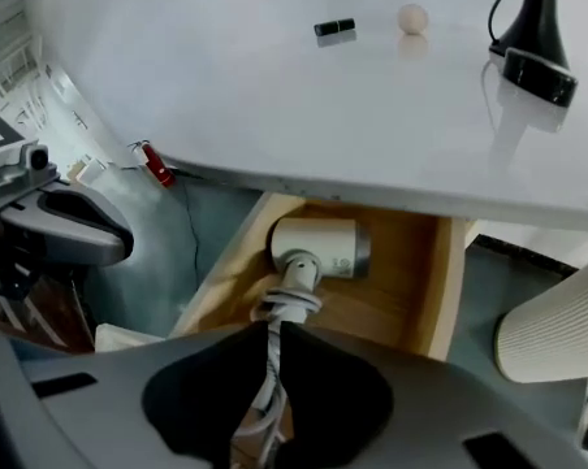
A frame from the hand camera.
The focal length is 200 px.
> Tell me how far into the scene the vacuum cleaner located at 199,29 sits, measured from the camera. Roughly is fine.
no vacuum cleaner in this image
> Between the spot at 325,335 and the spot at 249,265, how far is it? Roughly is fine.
17 centimetres
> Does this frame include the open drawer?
yes
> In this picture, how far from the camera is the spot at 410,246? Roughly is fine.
25 centimetres
